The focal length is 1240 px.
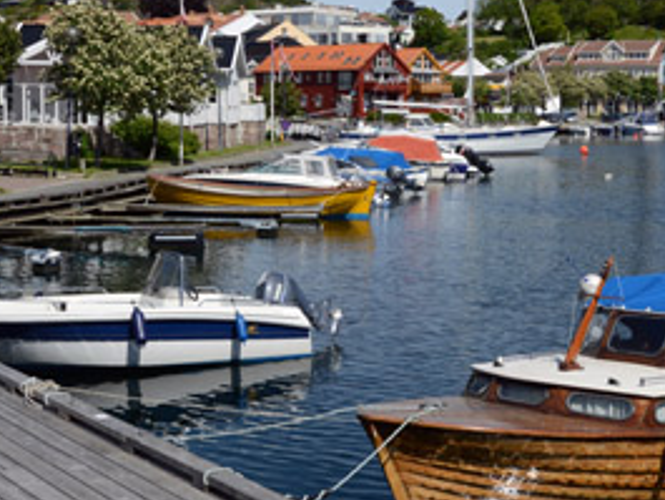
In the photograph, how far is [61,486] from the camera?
43.0 ft

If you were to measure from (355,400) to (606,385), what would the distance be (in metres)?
9.14

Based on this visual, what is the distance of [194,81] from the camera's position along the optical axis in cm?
6902

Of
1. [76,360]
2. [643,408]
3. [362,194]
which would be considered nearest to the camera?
[643,408]

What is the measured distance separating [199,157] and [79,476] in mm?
64087

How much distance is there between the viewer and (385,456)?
14.8 m

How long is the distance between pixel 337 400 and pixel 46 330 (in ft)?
19.3

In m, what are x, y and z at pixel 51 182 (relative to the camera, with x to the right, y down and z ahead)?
(-12.55, -3.06, 56.37)

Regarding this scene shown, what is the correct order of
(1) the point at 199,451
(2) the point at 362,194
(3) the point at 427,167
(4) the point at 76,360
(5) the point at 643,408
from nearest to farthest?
(5) the point at 643,408 → (1) the point at 199,451 → (4) the point at 76,360 → (2) the point at 362,194 → (3) the point at 427,167

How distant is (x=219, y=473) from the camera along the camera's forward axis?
1289cm

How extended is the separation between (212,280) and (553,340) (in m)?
13.0

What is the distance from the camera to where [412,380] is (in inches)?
1015

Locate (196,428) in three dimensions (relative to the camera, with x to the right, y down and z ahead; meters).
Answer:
(-2.41, 3.18, 22.57)

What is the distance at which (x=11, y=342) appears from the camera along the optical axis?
25.1 metres

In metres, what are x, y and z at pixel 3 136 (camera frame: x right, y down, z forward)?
(-17.41, -6.03, 66.89)

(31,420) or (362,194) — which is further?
(362,194)

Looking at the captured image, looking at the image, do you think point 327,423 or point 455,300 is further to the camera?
point 455,300

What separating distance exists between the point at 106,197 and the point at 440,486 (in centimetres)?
4157

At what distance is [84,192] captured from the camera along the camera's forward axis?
2101 inches

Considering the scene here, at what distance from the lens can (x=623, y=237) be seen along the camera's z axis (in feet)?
165

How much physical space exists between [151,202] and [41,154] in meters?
15.9

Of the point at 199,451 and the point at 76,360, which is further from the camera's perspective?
the point at 76,360

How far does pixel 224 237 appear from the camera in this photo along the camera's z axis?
162ft
